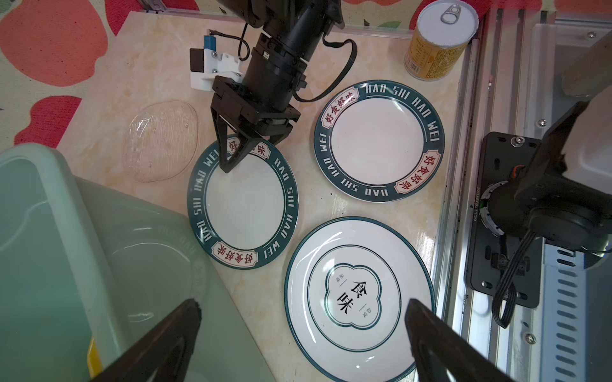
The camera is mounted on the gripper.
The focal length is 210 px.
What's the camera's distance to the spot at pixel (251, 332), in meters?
0.291 m
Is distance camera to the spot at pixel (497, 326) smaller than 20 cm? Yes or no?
no
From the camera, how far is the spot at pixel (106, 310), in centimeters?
13.3 cm
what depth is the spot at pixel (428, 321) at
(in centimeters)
7.8 cm
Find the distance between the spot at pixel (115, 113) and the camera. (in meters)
0.430 m
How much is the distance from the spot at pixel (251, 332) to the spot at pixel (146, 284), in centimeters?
16.3 cm
